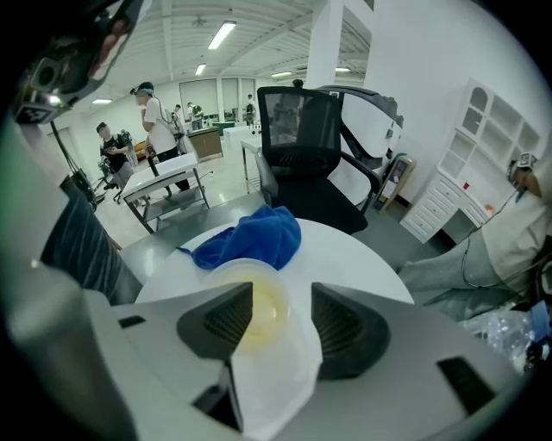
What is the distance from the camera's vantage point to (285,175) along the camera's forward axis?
2.430 ft

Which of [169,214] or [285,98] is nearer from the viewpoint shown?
[285,98]

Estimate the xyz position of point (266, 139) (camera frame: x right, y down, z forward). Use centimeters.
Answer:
(-7.4, -38.5, 56.5)

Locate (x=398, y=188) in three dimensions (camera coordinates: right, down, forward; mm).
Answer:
(1245, -327, 1087)

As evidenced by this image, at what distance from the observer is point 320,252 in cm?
22.5

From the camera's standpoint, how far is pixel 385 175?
114.6cm

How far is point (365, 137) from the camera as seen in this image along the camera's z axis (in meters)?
0.619

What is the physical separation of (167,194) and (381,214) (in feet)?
7.977

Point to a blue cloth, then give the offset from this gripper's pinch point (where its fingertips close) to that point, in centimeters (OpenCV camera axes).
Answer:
(254, 241), offset (-3.6, -1.7, 9.3)

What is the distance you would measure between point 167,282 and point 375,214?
1.700m

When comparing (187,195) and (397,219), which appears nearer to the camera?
(187,195)

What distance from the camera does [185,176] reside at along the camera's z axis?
868 mm

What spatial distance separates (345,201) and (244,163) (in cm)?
131.9

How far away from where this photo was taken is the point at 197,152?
2.346m

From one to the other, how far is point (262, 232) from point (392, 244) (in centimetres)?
140.1

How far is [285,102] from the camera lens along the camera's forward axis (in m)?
0.529

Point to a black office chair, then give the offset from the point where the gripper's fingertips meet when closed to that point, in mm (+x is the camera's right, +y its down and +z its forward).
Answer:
(316, 164), offset (215, -383, 625)

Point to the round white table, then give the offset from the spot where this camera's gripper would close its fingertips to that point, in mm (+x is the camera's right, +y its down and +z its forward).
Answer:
(354, 258), offset (144, 22, 111)

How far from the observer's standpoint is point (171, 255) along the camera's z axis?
19.7 centimetres

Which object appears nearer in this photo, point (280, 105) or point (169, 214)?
point (280, 105)

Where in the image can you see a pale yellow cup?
[260, 306]
